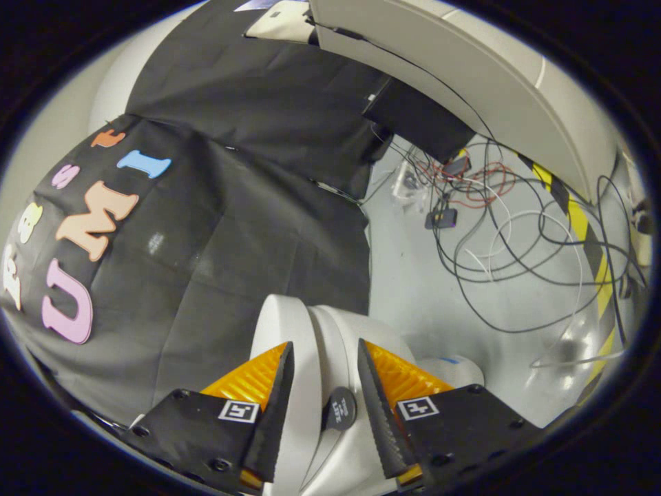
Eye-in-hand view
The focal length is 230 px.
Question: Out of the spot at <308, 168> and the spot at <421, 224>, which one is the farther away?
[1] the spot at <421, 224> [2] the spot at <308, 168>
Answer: 2

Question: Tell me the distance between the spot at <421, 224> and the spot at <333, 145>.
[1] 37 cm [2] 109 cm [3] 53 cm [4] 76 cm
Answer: 4

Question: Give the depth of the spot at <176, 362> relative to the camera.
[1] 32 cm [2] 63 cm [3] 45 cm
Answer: 3

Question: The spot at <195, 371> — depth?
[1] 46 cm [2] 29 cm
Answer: 1

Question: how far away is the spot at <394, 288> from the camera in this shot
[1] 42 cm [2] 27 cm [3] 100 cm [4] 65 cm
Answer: 4

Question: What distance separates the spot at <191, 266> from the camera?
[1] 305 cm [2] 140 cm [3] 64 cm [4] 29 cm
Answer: 3

